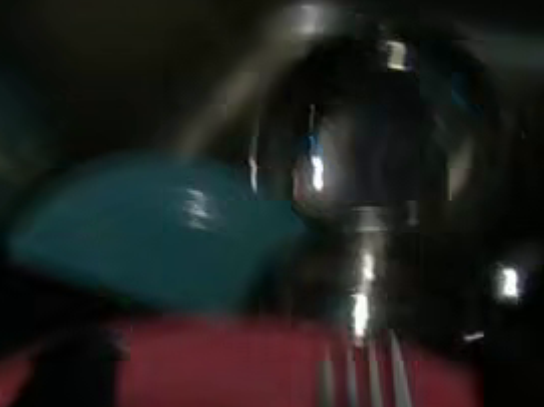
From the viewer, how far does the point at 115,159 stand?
54.8cm

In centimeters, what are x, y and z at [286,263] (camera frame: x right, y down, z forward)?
(0.8, 3.3, 45.6)

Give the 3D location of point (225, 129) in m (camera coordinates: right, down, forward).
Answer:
(-0.036, -0.056, 0.621)

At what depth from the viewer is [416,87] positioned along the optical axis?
0.536m

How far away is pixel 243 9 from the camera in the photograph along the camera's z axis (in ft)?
2.136

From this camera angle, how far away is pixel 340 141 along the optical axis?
539 millimetres

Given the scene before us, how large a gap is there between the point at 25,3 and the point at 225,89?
20.5 cm

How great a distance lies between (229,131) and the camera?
0.621 meters

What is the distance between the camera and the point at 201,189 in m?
0.529

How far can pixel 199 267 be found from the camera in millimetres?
490

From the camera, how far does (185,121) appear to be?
60.4cm

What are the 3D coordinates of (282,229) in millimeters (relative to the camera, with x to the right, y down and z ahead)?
(6, 16, 514)

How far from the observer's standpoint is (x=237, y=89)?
637mm
